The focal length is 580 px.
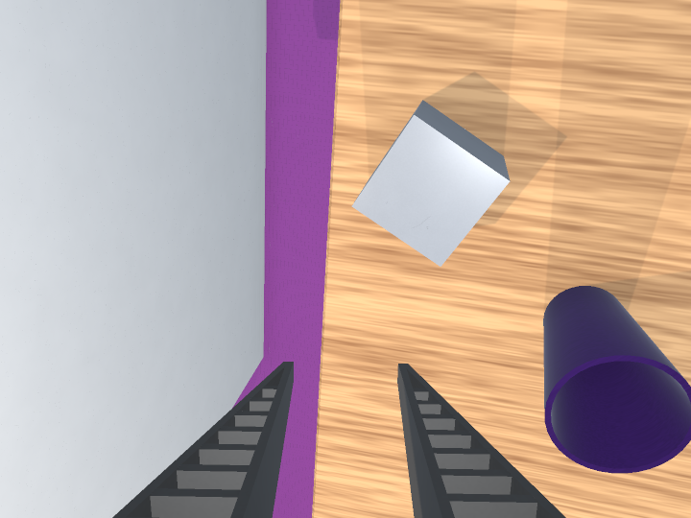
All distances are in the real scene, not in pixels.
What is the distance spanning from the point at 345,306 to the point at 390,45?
0.167 meters

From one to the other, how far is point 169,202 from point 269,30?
1.706 ft

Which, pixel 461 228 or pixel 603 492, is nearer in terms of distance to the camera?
pixel 461 228

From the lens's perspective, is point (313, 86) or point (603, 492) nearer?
point (603, 492)

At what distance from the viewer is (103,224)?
0.723 metres

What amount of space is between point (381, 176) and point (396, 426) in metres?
0.207

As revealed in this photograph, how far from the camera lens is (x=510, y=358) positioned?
0.377 meters

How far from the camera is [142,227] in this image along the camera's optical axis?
0.819 m

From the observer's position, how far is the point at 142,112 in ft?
2.553

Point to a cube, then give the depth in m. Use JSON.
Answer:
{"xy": [433, 184], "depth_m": 0.286}

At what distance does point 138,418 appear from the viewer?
88.6 centimetres

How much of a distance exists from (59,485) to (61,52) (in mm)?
510

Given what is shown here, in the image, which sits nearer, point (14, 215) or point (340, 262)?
point (340, 262)

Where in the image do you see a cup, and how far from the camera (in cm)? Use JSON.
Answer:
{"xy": [611, 395], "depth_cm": 32.3}

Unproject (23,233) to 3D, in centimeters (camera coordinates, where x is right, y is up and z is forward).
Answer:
(-32.8, 2.6, 58.7)

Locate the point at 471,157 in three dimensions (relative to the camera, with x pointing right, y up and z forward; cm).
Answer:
(6.1, 4.9, 27.7)

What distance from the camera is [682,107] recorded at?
11.89 inches

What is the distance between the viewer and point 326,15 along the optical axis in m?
1.176

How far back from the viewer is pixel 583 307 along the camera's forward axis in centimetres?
31.8
